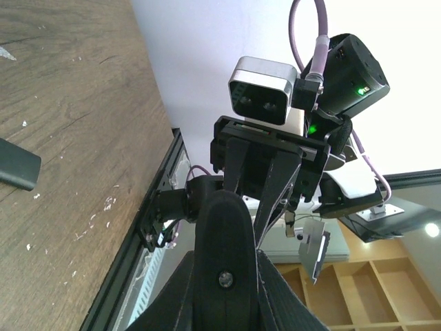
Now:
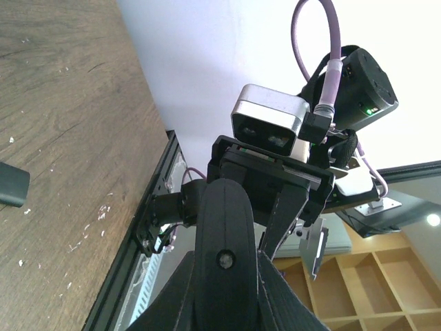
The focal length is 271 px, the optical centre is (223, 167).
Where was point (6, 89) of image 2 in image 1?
[21, 73]
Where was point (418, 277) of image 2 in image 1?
[415, 288]
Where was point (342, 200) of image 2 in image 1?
[346, 203]
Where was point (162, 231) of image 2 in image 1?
[164, 227]
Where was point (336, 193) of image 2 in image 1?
[340, 196]
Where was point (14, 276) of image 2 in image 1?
[22, 260]
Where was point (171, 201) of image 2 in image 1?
[175, 197]
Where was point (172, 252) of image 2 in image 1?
[174, 249]
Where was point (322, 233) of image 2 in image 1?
[323, 237]
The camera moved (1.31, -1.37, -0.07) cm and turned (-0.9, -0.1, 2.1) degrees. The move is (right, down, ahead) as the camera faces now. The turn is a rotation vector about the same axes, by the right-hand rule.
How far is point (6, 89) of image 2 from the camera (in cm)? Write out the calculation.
Same point in image 1: (21, 73)
Lens distortion: small
Corrected for the turn = (21, 73) rotated by (0.9, 0.1, -2.1) degrees = (17, 76)
Disparity in y = 76 − 89 = -13 px
Pixels from centre = 76 − 167 = -91 px
Depth = (focal length × move down − pixels from centre × move ahead) ÷ disparity = (271 × (-1.37) − (-91) × (-0.07)) ÷ (-13) = (-371.27 − 6.37) ÷ (-13) = -377.64 ÷ (-13) = 29.0 cm
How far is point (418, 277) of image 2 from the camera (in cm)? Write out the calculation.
Same point in image 1: (415, 288)
Lens distortion: small
Corrected for the turn = (415, 288) rotated by (0.9, 0.1, -2.1) degrees = (419, 276)
Disparity in x = 419 − 418 = 1 px, too small to triangulate
Depth ≈ 350.4 cm
